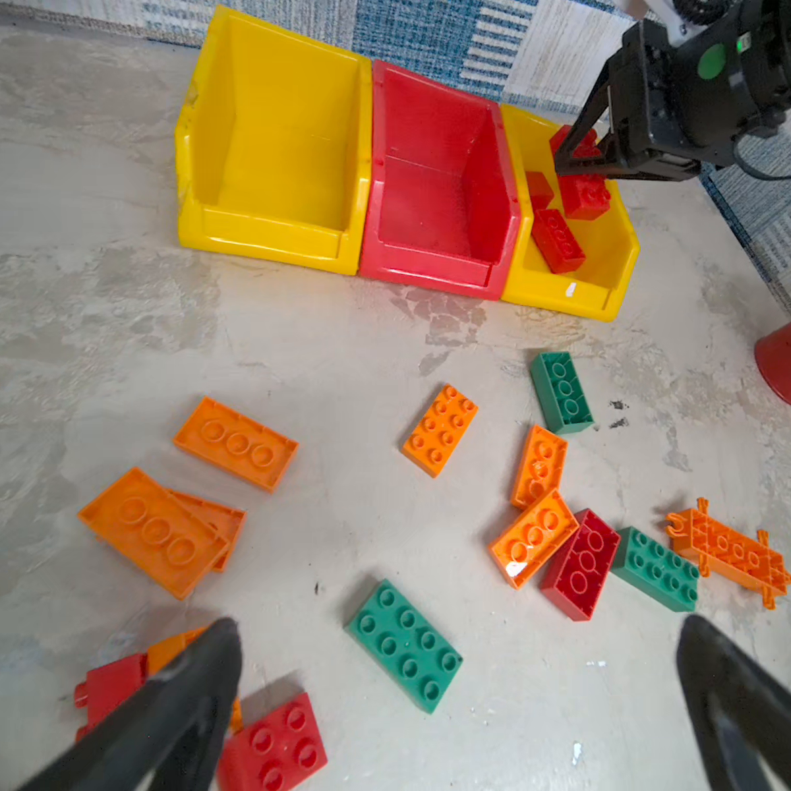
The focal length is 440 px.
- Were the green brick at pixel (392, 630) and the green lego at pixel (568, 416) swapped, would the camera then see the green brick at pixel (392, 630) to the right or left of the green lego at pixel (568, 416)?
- right
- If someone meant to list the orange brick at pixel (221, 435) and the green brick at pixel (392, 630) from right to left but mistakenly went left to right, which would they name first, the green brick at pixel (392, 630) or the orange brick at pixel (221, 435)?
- the orange brick
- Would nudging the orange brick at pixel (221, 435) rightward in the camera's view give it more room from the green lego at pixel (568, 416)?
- no
